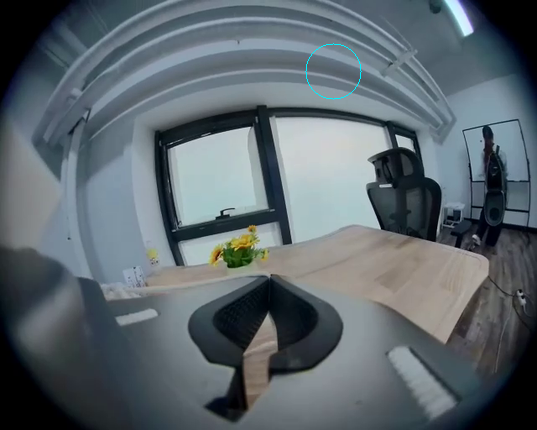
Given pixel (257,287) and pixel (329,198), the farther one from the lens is pixel (329,198).
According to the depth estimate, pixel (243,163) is 96.9 centimeters from the camera.
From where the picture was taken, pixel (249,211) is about 101.2 centimeters away.
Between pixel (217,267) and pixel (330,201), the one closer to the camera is pixel (217,267).
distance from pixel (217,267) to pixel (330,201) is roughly 100.5 centimeters
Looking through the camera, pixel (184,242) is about 91.6 centimeters away.
